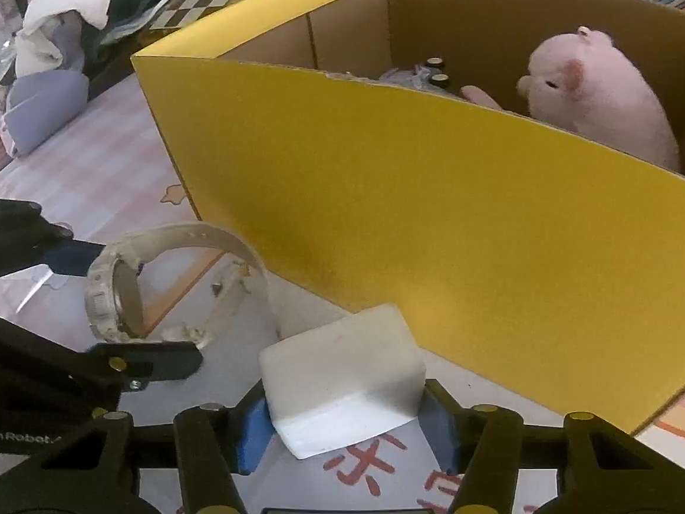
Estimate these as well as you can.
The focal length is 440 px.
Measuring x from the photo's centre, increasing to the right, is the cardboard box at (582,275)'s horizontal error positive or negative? Positive
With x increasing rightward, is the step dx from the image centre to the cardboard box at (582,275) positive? Yes
